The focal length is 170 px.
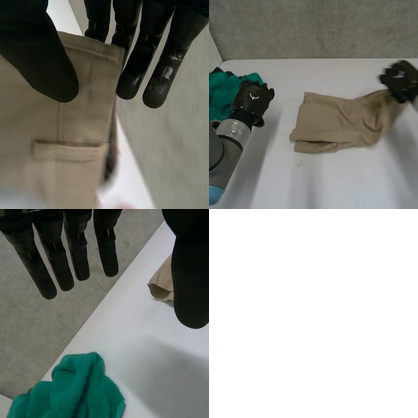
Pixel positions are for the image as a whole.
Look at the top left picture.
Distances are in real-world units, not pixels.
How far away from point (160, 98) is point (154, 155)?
528mm

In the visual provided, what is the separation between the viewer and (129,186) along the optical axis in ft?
1.620

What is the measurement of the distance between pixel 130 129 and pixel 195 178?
9.91 inches

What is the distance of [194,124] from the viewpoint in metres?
0.546

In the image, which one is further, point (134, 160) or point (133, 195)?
point (134, 160)

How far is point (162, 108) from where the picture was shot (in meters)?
0.591

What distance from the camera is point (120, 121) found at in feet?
2.155

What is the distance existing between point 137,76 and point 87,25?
2.292 feet

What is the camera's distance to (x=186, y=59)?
0.563 meters

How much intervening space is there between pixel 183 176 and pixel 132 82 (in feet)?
1.786

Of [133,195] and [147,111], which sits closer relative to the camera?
[133,195]

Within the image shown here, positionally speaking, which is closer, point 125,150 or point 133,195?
point 133,195

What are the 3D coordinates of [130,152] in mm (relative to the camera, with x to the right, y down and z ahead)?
(95, 175, 622)

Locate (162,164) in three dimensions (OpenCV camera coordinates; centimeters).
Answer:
(19.8, 20.2, 58.3)

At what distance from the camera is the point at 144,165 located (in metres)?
0.609

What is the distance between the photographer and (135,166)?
1.969ft

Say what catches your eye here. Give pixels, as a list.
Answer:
- stitched band (94, 52)

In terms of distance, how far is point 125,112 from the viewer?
0.649 metres
